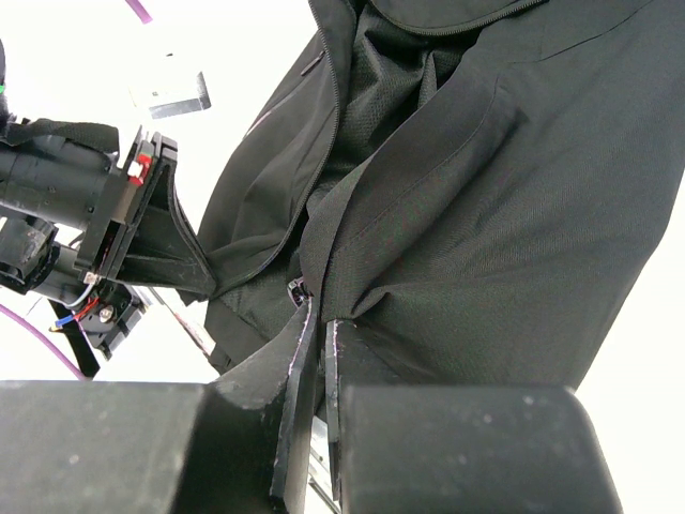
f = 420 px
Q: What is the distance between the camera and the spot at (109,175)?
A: About 23.9 centimeters.
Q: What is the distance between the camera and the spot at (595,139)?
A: About 22.8 centimeters.
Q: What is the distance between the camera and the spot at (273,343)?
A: About 10.3 centimeters.
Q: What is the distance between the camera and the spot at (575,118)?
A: About 23.9 centimeters.
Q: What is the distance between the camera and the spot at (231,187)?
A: About 34.8 centimeters.
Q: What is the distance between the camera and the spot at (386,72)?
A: About 26.2 centimeters.
